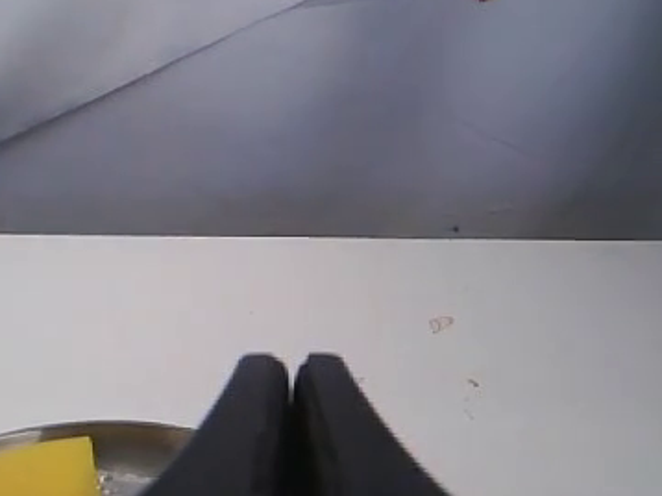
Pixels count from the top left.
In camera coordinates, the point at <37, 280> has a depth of 65.9 centimeters.
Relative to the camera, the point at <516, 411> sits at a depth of 52.3 centimeters.
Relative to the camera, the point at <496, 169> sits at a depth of 94.7 centimeters.
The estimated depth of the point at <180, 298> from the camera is 63.5 centimeters.
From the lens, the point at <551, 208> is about 96.9 centimeters away.
